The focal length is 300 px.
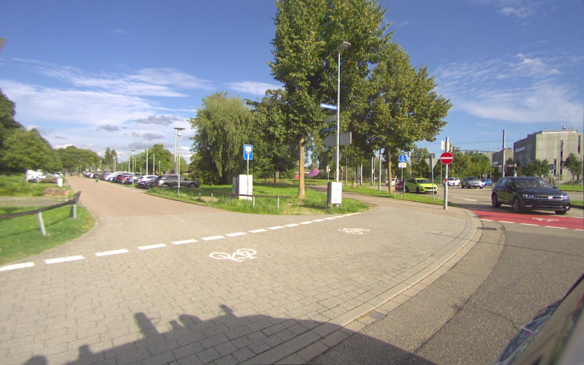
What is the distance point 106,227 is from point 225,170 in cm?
3116

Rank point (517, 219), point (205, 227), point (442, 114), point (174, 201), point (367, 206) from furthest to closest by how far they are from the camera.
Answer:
point (442, 114) > point (174, 201) > point (367, 206) > point (517, 219) > point (205, 227)

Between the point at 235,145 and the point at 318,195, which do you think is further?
the point at 235,145

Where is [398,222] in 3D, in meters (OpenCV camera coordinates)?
(3.69, 1.40, 10.13)

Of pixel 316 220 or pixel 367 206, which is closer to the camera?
pixel 316 220

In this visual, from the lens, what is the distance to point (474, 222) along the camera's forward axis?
10511 mm

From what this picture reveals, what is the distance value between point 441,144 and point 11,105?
75451 millimetres

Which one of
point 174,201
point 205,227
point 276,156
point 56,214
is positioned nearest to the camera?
point 205,227

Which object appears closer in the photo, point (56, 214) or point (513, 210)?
point (56, 214)

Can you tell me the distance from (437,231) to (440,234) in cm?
53

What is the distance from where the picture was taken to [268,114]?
14.6 m

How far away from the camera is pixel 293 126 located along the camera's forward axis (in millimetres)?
15122

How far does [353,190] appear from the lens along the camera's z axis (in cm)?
3015

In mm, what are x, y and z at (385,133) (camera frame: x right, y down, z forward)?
(7101, -3194, 21916)

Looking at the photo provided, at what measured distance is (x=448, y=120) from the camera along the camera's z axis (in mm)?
22149

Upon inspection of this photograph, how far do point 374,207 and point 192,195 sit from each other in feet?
44.9

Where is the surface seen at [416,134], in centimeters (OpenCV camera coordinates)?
(899, -299, 2119)

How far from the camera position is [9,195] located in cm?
1815

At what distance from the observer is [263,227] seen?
8513 mm

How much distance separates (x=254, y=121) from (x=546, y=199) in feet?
42.9

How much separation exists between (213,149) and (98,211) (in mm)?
24069

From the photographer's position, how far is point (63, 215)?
32.2ft

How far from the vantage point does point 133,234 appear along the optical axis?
24.1 feet
